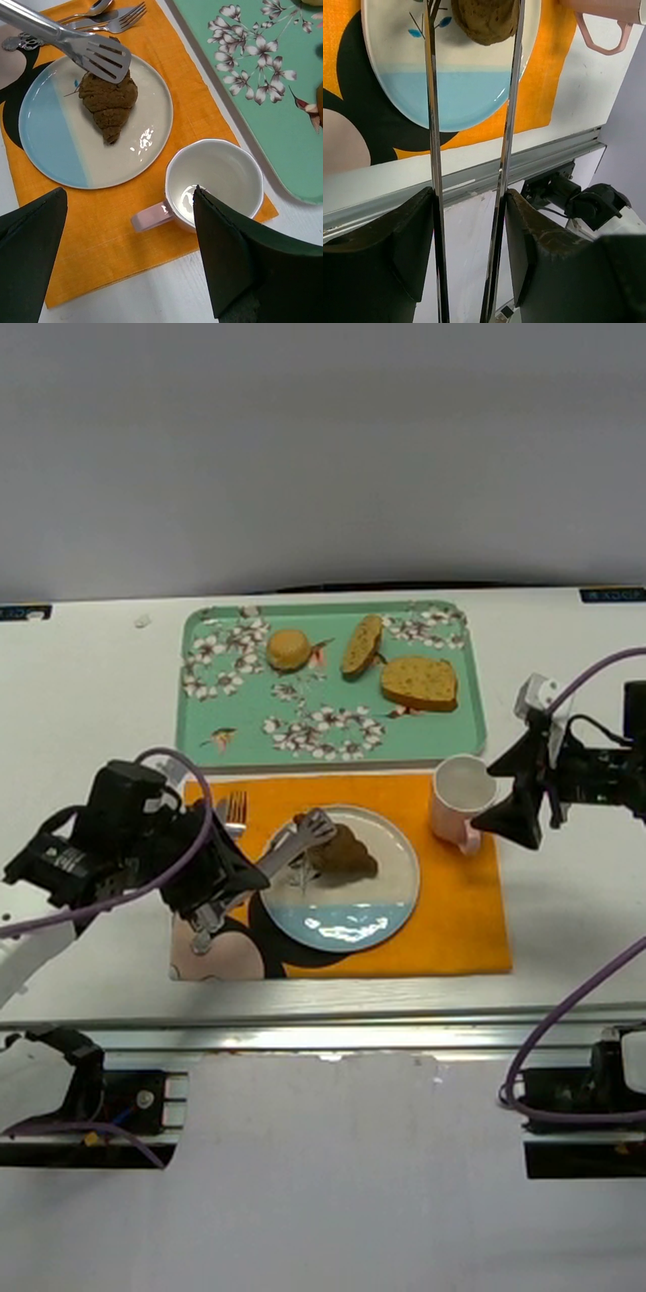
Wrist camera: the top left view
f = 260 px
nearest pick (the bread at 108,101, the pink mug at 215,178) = pink mug
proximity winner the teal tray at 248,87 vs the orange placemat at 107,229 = orange placemat
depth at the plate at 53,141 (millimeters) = 342
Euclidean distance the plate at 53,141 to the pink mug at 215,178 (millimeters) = 214
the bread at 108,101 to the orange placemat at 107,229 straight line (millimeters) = 156
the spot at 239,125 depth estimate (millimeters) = 364
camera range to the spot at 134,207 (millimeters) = 323
